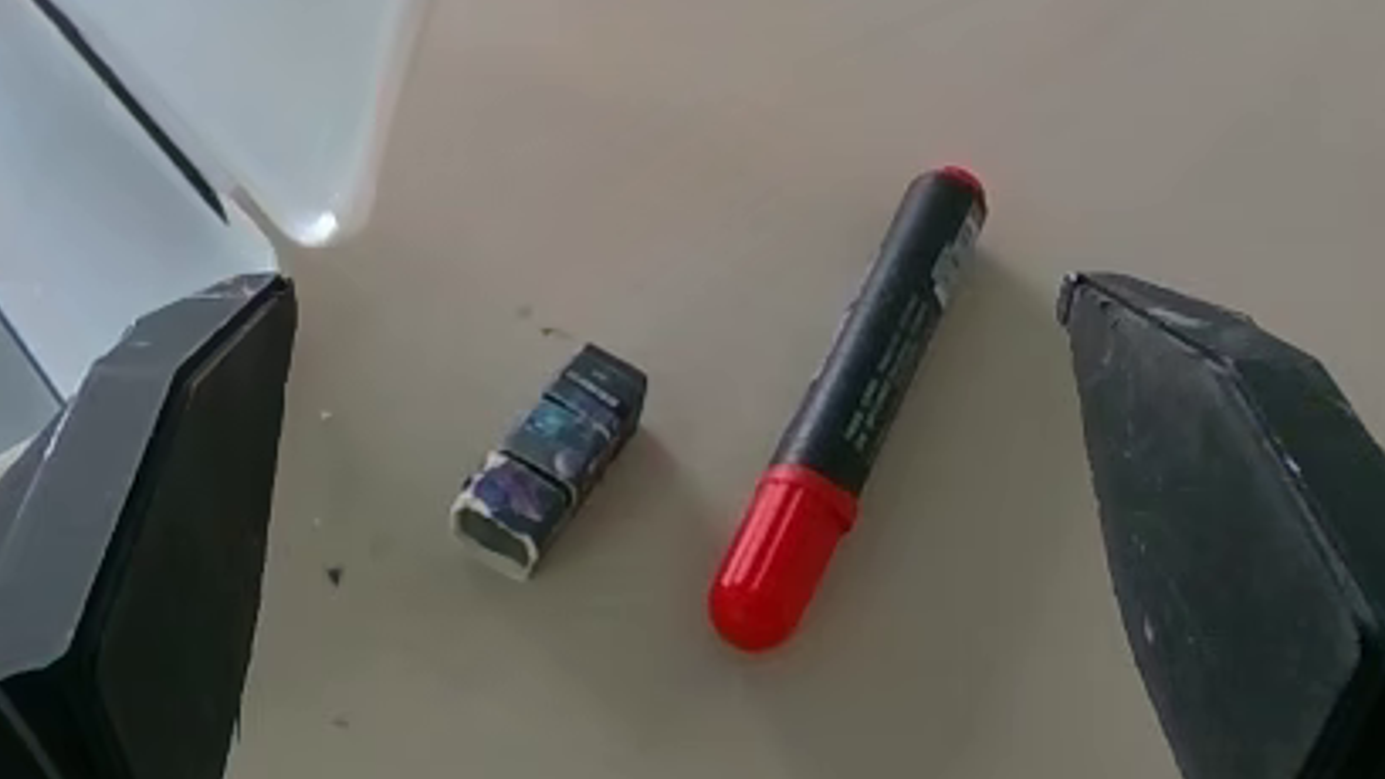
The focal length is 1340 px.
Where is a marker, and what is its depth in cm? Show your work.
Pixel: (800, 516)
Edge pixels: (811, 388), (889, 428)
Span in the image = √((889 − 811)² + (428 − 388)²) = 88 px
Real span ≈ 1.6 cm
Depth = focal length × real span ÷ span in the image = 1340 × 1.6 ÷ 88 = 24.4 cm
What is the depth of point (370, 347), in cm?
26.8
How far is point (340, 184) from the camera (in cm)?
24.7
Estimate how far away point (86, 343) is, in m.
0.254
